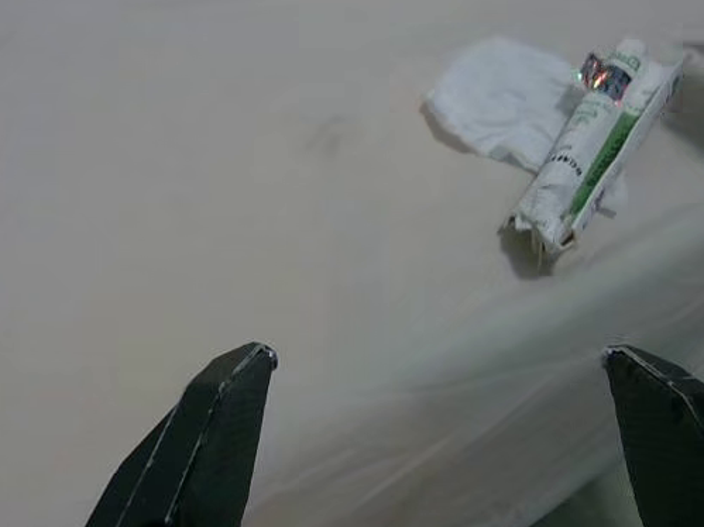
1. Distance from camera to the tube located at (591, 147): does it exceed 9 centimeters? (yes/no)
Yes
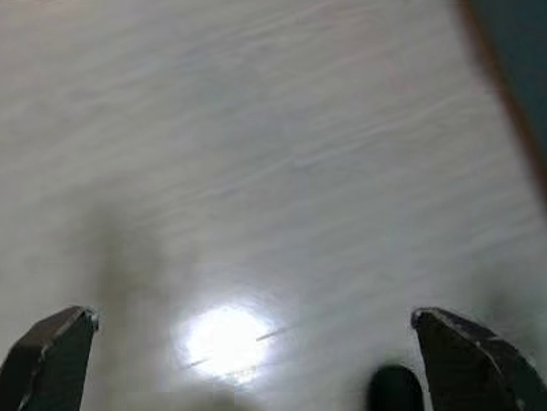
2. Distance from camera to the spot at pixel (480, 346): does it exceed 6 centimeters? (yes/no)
Yes
